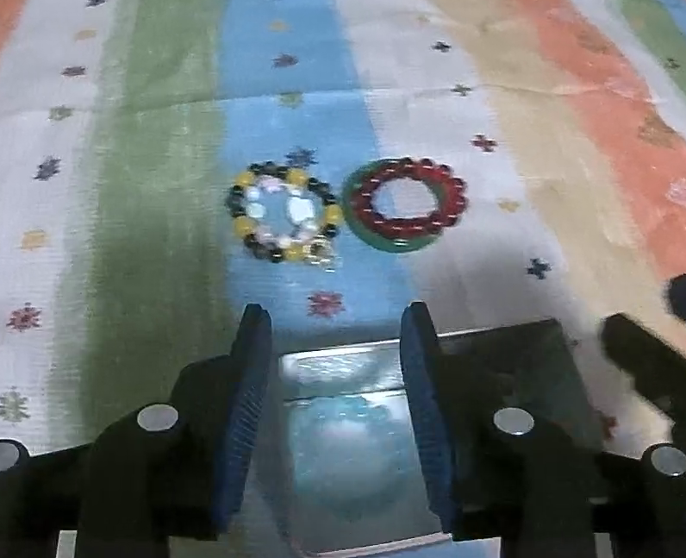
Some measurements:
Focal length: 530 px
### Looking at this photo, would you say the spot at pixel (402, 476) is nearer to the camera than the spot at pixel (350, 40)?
Yes

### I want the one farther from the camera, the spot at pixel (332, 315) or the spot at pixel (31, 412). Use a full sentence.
Comparing the spot at pixel (31, 412) and the spot at pixel (332, 315), the more distant object is the spot at pixel (332, 315).

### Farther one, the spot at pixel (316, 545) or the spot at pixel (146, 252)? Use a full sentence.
Measured from the camera, the farther of the spot at pixel (316, 545) and the spot at pixel (146, 252) is the spot at pixel (146, 252).

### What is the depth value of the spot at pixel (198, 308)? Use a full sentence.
The z-distance from the camera to the spot at pixel (198, 308) is 0.303 meters.

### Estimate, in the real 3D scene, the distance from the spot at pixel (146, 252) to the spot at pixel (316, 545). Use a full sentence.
The vector from the spot at pixel (146, 252) to the spot at pixel (316, 545) has a length of 0.200 meters.

